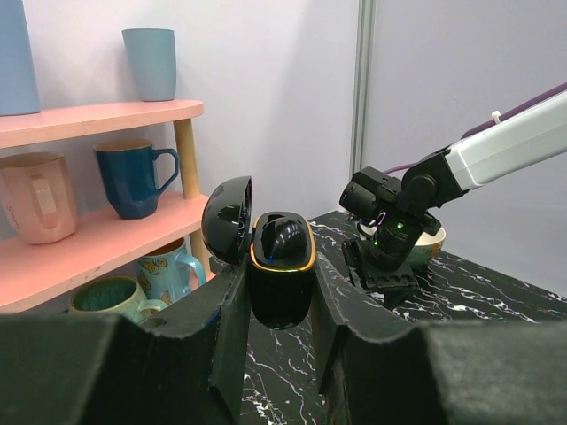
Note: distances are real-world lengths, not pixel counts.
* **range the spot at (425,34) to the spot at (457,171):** 0.551 m
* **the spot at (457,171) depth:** 0.389 m
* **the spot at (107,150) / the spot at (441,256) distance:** 0.710 m
